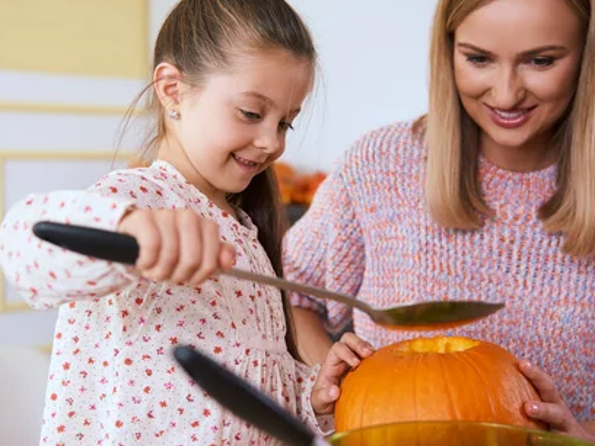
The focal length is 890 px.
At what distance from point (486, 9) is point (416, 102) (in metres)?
2.07

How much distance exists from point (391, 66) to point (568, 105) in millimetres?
2109

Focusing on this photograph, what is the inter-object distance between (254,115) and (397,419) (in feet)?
1.42

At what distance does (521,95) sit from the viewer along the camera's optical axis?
4.22 feet

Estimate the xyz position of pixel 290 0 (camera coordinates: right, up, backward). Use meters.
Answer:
(-0.03, 0.94, -3.79)

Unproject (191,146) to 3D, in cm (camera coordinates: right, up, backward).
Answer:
(-14, 10, -115)

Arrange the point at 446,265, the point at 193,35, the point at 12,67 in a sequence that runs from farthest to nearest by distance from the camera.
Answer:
the point at 12,67
the point at 446,265
the point at 193,35

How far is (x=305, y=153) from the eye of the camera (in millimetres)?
3827

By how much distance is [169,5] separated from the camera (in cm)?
451

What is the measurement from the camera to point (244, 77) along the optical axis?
1144 mm

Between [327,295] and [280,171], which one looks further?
[280,171]

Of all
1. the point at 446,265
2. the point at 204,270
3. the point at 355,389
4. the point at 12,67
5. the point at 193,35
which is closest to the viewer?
the point at 204,270

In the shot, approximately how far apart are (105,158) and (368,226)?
10.4 feet

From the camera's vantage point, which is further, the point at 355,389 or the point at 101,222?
the point at 355,389

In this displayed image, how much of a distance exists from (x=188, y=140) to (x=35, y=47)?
3.42 m

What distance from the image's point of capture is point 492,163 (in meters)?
1.48

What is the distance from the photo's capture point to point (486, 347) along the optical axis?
982 millimetres

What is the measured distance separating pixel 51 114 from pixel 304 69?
11.0 feet

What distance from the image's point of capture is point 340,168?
5.16 ft

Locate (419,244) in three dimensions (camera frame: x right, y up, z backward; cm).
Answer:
(20, -4, -150)

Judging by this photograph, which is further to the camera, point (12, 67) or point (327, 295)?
point (12, 67)

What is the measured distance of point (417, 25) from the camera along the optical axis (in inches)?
130

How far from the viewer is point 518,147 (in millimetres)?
1454
